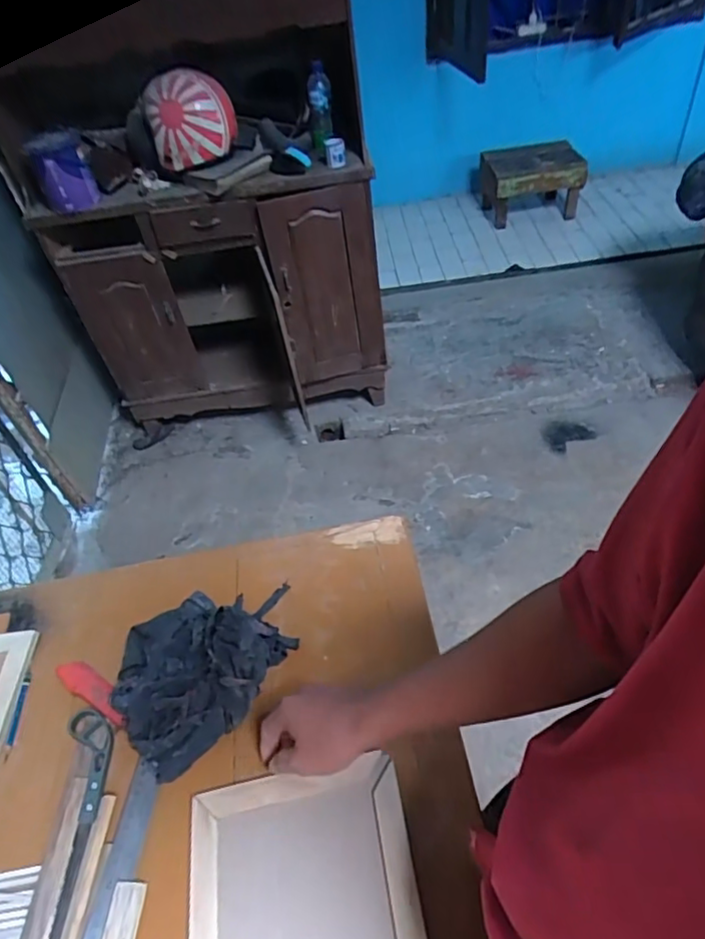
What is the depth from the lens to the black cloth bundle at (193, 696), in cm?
68.2
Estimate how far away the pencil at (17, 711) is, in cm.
68.6
